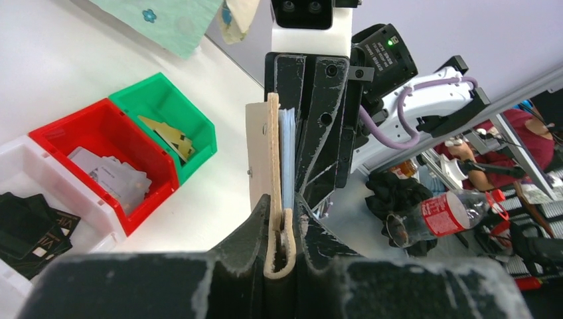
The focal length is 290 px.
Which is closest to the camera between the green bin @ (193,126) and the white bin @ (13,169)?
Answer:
white bin
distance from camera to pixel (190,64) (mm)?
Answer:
711
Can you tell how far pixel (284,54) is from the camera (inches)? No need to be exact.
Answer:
8
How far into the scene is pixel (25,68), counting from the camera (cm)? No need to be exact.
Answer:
47
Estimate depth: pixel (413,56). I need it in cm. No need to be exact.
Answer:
75
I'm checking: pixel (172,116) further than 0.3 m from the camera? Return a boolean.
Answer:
true
